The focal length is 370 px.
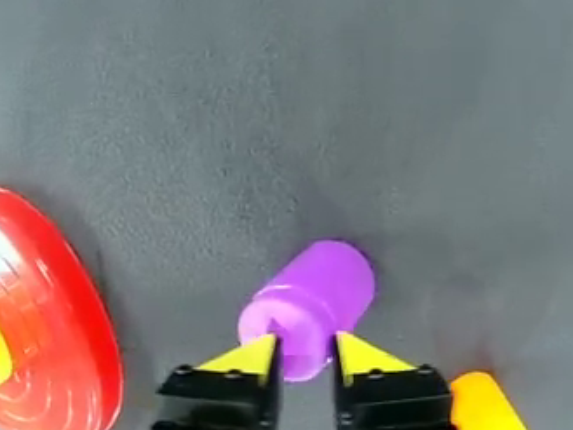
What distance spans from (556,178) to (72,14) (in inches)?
9.86

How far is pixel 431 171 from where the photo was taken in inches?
5.59

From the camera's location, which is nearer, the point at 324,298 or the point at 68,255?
the point at 324,298

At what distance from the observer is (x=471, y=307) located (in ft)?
0.491

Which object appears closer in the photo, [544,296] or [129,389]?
[544,296]

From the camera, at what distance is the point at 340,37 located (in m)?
0.137

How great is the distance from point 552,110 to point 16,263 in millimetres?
261

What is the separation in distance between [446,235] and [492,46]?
87mm

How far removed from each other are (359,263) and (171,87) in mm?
108

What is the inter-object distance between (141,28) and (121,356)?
0.162m

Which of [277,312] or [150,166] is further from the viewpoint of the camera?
[150,166]

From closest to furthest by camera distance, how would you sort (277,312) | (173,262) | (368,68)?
(277,312) < (368,68) < (173,262)

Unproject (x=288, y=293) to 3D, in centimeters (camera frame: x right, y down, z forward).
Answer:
(0.0, 2.5, 11.8)

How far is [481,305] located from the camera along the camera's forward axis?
0.149 m

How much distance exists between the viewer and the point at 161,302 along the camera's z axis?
0.163 metres

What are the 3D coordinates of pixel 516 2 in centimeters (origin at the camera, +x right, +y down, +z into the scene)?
(10.4, -9.9, 12.4)

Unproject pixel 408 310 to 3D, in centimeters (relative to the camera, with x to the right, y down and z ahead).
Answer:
(5.3, 4.3, 15.2)

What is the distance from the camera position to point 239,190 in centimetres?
15.1

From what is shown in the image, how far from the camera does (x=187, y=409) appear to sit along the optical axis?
0.081 m

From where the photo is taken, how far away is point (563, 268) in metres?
0.142

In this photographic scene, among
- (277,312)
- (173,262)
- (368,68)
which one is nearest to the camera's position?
(277,312)

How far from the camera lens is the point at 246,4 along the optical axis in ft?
0.452

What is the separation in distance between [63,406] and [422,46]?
0.815 feet
